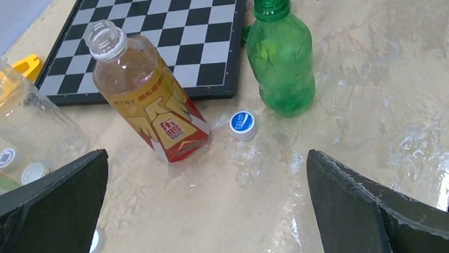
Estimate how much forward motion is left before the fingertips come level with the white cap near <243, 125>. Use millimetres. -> about 154 mm
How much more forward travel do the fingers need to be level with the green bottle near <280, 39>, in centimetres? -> about 15.5 cm
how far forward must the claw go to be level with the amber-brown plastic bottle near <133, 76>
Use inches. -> about 4.8 in
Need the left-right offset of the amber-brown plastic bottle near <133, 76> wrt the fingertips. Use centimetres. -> left 6.7 cm
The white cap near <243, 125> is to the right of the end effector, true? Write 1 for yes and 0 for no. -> 1
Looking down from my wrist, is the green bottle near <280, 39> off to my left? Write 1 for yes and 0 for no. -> 0
